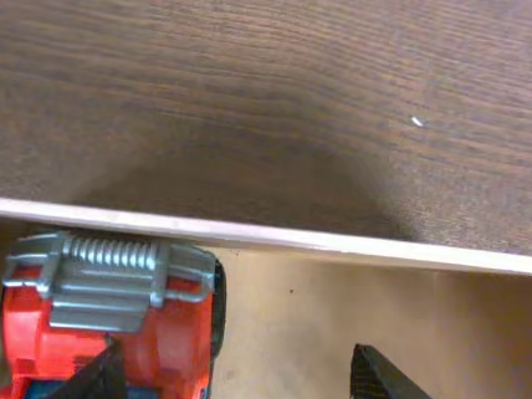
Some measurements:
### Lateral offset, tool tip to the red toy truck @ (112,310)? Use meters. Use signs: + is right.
-0.031

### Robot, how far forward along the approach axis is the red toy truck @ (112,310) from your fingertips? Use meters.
0.017

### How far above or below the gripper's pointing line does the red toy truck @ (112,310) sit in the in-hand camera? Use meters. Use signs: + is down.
-0.005

